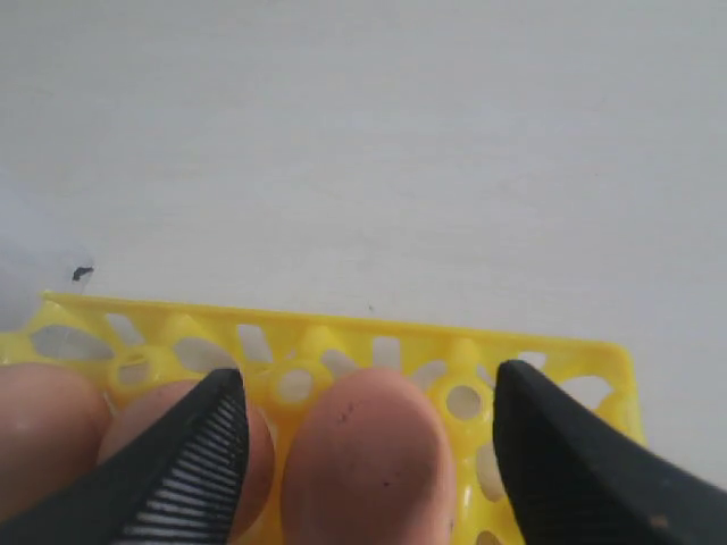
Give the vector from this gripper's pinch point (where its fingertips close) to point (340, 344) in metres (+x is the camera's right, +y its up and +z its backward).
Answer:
(-0.009, 0.002, -0.066)

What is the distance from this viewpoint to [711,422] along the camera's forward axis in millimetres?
195

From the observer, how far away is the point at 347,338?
18.7 cm

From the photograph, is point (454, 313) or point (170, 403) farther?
point (454, 313)

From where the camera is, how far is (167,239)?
0.791ft

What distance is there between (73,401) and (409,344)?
10.0 centimetres

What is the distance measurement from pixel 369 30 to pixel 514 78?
0.265 feet

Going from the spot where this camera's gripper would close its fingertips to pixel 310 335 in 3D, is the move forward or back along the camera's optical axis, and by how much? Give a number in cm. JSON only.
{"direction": "forward", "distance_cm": 5.7}

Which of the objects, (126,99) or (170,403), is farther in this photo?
(126,99)

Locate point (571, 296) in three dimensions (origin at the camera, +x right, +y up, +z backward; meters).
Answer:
(0.082, -0.018, -0.219)

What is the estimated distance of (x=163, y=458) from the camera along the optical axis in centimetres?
8.2

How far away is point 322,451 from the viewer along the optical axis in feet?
0.418

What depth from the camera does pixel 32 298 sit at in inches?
9.00

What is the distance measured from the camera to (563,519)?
85 millimetres

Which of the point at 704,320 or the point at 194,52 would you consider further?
the point at 194,52

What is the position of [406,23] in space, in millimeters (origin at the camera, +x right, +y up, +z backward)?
(24, 121, -299)

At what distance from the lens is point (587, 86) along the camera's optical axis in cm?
27.1

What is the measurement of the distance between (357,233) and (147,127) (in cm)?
11.9

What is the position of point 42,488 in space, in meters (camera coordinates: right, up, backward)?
(-0.079, -0.059, -0.140)

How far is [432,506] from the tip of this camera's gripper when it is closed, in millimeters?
27

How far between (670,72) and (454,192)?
0.416ft

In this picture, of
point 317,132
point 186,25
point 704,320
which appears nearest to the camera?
point 704,320

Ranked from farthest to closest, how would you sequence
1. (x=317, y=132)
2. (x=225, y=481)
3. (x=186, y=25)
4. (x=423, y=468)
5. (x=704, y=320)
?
1. (x=186, y=25)
2. (x=317, y=132)
3. (x=704, y=320)
4. (x=423, y=468)
5. (x=225, y=481)

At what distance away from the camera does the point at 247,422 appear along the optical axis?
0.120 m

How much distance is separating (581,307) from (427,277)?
0.196 ft

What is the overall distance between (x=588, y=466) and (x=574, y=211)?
0.177 metres

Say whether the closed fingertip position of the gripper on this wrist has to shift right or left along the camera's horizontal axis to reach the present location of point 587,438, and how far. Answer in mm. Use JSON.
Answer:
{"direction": "right", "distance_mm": 32}
